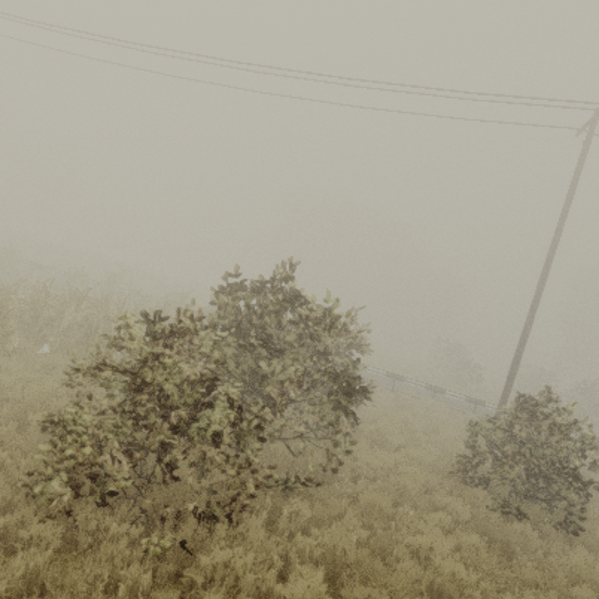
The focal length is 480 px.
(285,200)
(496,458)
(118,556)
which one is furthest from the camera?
(285,200)

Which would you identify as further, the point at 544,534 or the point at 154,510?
the point at 544,534

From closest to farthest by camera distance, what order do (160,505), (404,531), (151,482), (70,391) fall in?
(160,505)
(151,482)
(404,531)
(70,391)

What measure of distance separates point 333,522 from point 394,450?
19.3 ft

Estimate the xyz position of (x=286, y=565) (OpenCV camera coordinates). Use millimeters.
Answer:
(-166, 3504, 6270)

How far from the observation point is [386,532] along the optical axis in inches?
304

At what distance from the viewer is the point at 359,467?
10857 millimetres

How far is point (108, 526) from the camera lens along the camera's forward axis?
5519mm

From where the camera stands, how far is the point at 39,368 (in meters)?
10.3

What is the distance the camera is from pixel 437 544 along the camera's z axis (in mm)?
6971

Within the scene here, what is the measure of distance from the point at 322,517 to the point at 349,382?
6.97ft

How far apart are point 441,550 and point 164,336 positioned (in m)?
5.02

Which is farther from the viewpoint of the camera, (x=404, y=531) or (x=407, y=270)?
(x=407, y=270)

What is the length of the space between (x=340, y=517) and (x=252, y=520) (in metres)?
2.74

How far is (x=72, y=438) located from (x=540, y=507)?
30.2 feet

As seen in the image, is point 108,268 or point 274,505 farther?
point 108,268

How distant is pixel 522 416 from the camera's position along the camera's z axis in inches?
433
